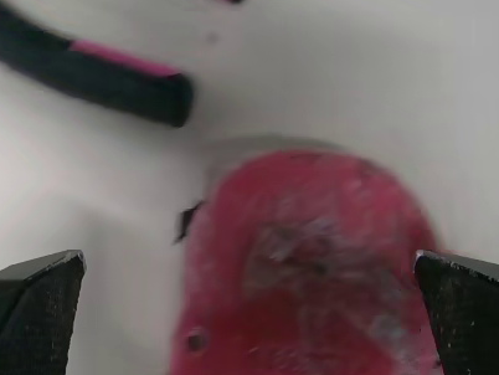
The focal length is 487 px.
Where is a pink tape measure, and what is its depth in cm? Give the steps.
Location: (303, 278)
Endpoints: (184, 266), (415, 286)
Span in the image = √((415 - 184)² + (286 - 266)²) = 232 px
True span ≈ 4.8 cm
Depth = focal length × true span / span in the image = 487 × 4.8 / 232 = 10.1 cm
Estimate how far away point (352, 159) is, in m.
0.11
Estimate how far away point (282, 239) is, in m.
0.10
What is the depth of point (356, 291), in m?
0.10
